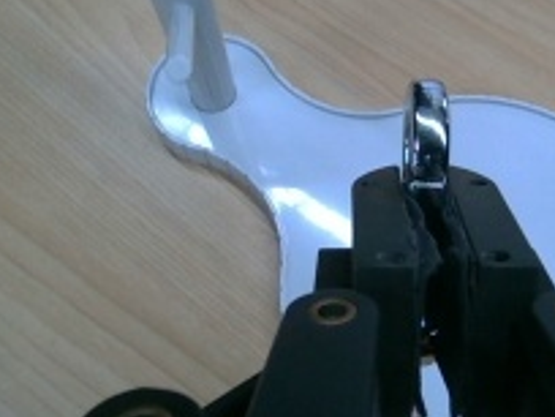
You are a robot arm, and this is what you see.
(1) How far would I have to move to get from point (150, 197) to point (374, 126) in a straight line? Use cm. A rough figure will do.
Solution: ~10 cm.
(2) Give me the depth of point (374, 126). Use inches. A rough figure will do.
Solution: ~10 in.
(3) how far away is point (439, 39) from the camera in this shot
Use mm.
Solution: ~282 mm.
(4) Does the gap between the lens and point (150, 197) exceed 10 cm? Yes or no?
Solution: Yes.
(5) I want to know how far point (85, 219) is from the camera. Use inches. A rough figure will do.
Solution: ~11 in.
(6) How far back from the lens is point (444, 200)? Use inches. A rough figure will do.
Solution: ~4 in.
